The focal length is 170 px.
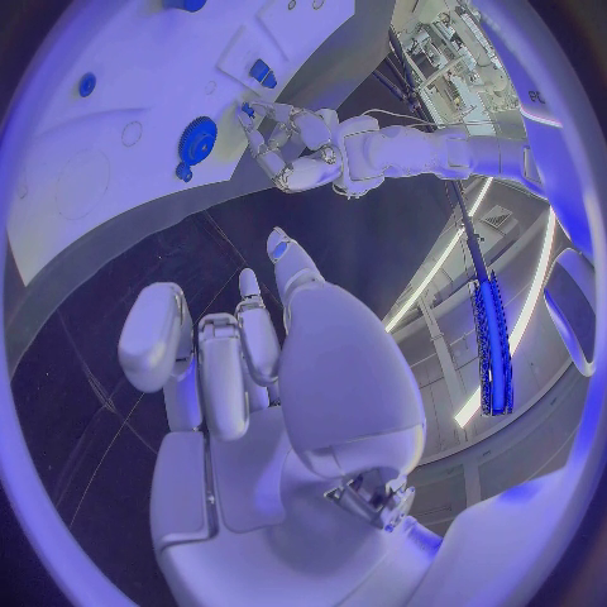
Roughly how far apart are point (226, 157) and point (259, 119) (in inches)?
3.46

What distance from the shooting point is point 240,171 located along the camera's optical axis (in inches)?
14.27

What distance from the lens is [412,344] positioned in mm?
2266

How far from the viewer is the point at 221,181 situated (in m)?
0.327

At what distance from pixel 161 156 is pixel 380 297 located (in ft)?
3.922

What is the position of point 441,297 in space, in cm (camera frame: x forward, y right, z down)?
(239.7, 258.4, -7.1)

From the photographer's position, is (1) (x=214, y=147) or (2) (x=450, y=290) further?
(2) (x=450, y=290)

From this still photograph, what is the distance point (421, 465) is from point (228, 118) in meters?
2.418

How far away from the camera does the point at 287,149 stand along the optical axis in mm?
498

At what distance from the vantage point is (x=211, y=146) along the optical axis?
189mm

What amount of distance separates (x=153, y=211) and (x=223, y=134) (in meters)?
0.149

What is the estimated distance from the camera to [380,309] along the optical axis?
1.117 metres

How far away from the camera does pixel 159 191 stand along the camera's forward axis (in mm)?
182

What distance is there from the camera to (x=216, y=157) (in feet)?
0.808

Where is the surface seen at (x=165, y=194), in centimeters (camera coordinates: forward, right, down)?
(19.6, -20.3, -13.4)

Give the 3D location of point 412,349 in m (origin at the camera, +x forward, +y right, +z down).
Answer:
(2.238, 1.783, 0.578)

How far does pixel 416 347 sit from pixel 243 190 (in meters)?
2.752

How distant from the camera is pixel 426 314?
2060 mm

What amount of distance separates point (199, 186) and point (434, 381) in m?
2.873

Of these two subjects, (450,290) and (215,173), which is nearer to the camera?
(215,173)
